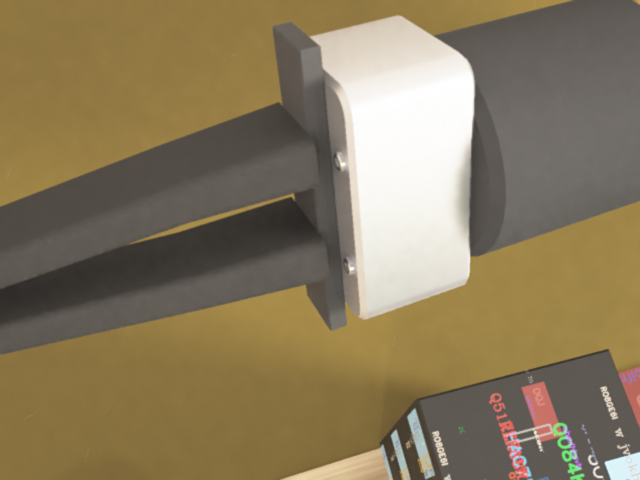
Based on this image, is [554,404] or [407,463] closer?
[554,404]

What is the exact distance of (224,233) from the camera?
0.733 feet

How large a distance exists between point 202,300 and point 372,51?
80mm

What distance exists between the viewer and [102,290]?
204 mm

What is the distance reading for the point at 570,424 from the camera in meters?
0.24

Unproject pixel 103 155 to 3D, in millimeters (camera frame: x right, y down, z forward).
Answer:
(-118, -46, 424)

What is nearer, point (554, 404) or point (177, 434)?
point (554, 404)

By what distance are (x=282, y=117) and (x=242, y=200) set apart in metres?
0.03

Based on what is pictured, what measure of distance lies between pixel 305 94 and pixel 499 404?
0.391 ft

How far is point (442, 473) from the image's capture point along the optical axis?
0.24 m

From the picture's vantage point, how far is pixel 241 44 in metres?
0.45

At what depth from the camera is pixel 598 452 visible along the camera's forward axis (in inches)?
9.53

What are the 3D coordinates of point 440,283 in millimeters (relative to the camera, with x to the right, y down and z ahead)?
(36, 13, 230)

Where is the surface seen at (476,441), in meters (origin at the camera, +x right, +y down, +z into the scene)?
(0.049, 0.063, 0.243)

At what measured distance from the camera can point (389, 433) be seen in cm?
32.8

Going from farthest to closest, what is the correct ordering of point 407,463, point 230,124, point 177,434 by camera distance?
point 177,434, point 407,463, point 230,124

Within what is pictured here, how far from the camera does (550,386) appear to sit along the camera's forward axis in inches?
9.80

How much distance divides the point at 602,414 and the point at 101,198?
16.6cm

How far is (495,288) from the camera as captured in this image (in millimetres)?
402

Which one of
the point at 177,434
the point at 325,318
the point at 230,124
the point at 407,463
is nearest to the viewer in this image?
the point at 230,124

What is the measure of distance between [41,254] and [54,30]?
306mm

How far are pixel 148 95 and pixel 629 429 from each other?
1.010 ft

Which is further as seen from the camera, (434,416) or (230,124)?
(434,416)
